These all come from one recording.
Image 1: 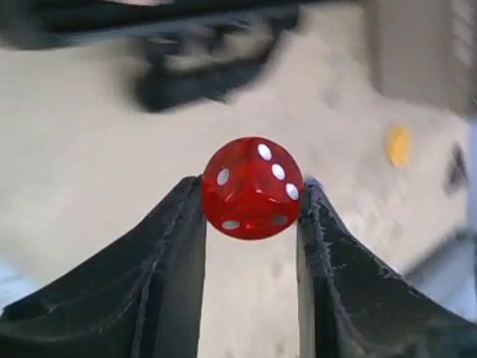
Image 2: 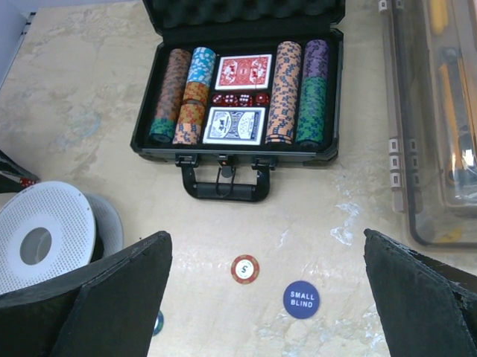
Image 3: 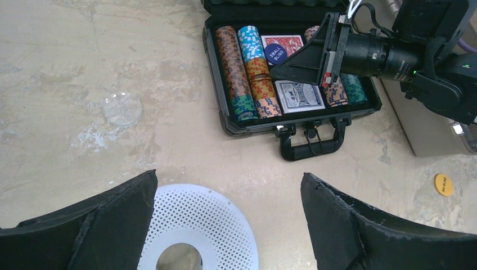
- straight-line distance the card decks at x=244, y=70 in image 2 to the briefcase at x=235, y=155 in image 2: 16.2cm
